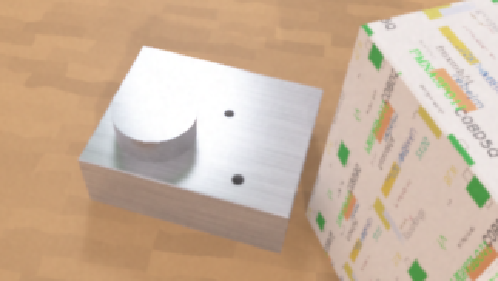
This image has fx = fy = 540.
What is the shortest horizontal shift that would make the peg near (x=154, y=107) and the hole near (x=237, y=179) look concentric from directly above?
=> About 46 millimeters.
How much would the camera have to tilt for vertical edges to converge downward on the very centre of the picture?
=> About 38 degrees.
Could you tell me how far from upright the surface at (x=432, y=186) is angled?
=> About 0 degrees.
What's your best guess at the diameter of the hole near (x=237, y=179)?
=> About 6 millimeters.
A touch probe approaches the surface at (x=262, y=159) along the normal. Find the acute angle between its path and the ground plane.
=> About 90 degrees.
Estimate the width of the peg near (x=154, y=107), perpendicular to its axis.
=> About 38 millimeters.
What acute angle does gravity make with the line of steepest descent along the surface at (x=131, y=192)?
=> About 0 degrees.
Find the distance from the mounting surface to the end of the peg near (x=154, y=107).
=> About 15 millimeters.
